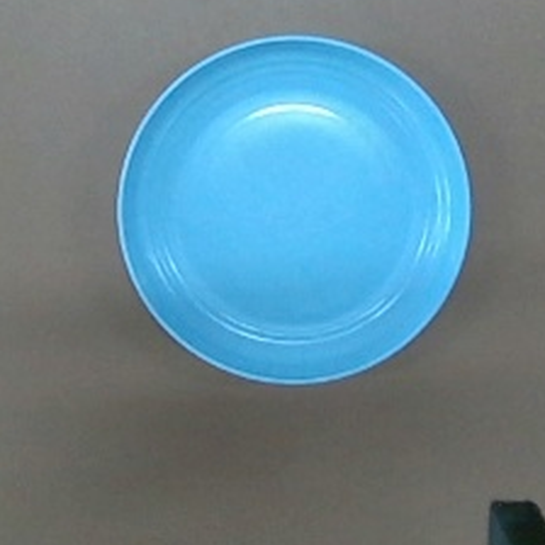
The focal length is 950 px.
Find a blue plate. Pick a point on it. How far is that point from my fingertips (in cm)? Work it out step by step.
Where the fingertips would meet: at (213, 522), depth ≈ 16.4 cm
Blue plate: at (295, 210), depth ≈ 55.2 cm
Ahead = object depth - fingertip depth = 55.2 - 16.4 = 38.8 cm
Right of the fingertips ≈ 2.4 cm
Down from the fingertips ≈ -3.7 cm
Straight-line distance = sqrt(ahead^2 + right^2 + down^2) = sqrt(38.8^2 + 2.4^2 + (-3.7)^2) = 39.0 cm
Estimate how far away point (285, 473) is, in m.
0.572
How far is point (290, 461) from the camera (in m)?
0.571
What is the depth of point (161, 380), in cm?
56.6
